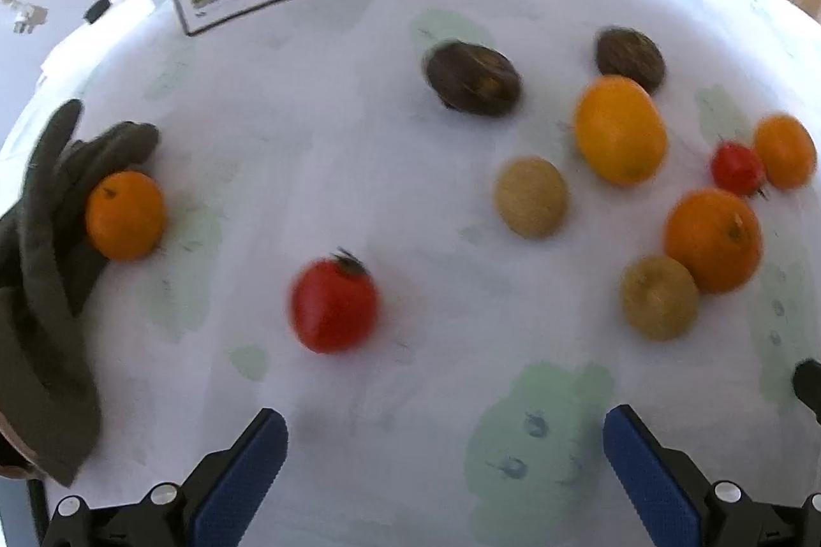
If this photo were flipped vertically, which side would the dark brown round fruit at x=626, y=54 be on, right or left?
Right
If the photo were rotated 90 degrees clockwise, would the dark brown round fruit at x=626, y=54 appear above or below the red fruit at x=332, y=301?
Below
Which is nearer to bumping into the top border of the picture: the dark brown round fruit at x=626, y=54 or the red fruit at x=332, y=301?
The dark brown round fruit
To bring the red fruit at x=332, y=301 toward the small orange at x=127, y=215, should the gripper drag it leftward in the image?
Yes
